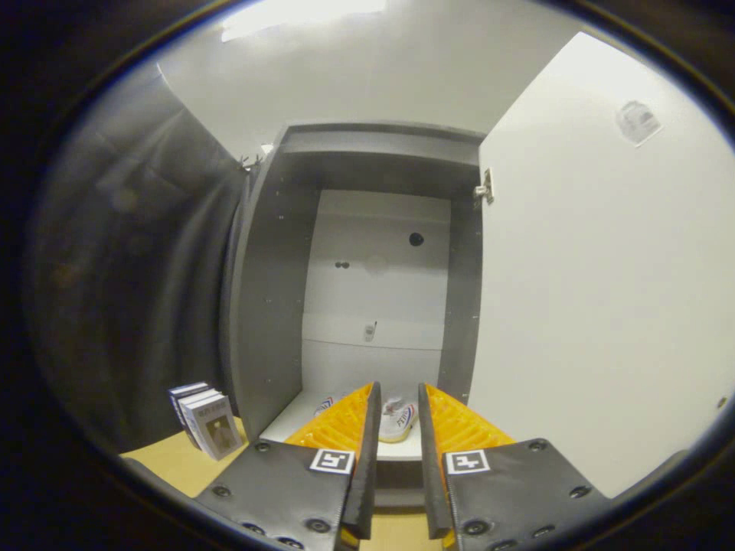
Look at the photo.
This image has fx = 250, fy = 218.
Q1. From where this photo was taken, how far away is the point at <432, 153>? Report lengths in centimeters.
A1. 35.2 centimeters

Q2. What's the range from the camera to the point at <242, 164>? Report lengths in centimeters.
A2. 92.7 centimeters

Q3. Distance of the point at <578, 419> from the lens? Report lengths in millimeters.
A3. 108 millimeters

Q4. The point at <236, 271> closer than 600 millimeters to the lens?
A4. yep

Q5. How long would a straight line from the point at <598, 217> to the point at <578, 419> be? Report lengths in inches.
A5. 7.2 inches

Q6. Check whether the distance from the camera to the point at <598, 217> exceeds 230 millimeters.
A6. nope

